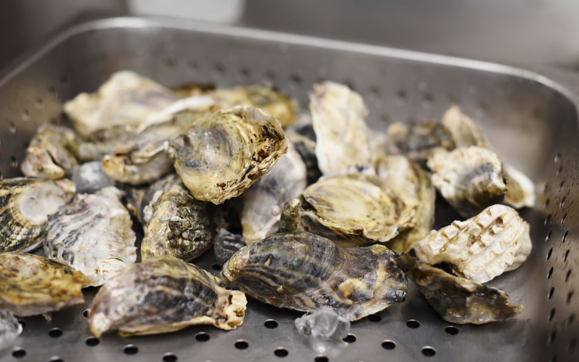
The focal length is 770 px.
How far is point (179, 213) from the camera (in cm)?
45.9
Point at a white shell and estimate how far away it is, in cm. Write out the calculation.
Position in the image: (480, 244)
Edge pixels: (416, 254), (528, 236)
Size in pixels = sqrt((528 - 416)^2 + (254 - 236)^2) = 113 px
Physical size: about 6.8 cm
Distance from the camera = focal length * physical size / size in pixels = 770 * 6.8 / 113 = 46.3 cm
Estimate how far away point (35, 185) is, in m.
0.485
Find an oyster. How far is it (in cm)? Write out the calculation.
Position in the image: (317, 274)
Edge pixels: (224, 265), (407, 284)
Size in pixels = sqrt((407 - 224)^2 + (284 - 265)^2) = 184 px
Physical size: about 10.1 cm
Distance from the camera = focal length * physical size / size in pixels = 770 * 10.1 / 184 = 42.3 cm
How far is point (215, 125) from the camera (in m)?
0.462
